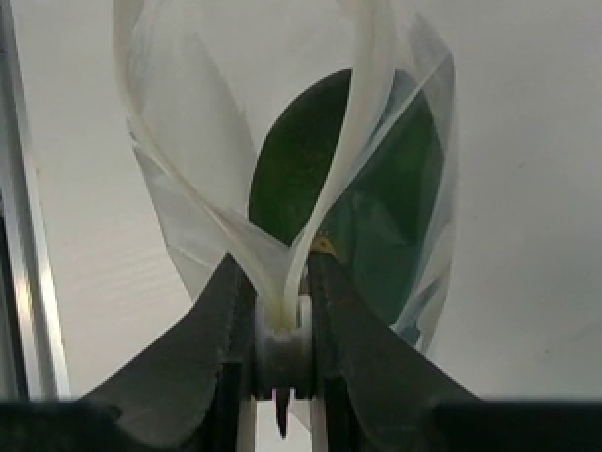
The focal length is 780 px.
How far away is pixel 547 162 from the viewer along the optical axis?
388 millimetres

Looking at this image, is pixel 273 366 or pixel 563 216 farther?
pixel 563 216

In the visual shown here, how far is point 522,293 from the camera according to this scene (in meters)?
0.377

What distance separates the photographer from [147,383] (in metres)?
0.084

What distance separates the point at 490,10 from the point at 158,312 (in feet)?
0.795

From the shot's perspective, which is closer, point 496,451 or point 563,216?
point 496,451

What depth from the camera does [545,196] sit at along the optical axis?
1.262ft

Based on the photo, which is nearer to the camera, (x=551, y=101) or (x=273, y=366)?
(x=273, y=366)

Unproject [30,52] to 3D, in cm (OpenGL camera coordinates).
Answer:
(-17.0, 11.0, -47.7)

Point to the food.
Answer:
[295, 166]

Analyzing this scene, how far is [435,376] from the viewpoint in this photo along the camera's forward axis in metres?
0.088

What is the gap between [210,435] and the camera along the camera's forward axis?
67 mm

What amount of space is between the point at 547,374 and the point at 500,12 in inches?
7.46

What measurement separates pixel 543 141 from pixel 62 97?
0.281 metres

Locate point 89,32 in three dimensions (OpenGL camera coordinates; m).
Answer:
(-0.131, 0.120, -0.471)

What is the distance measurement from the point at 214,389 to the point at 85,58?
0.421 m

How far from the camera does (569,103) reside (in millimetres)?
392

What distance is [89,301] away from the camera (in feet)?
1.410

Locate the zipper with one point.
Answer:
(133, 18)
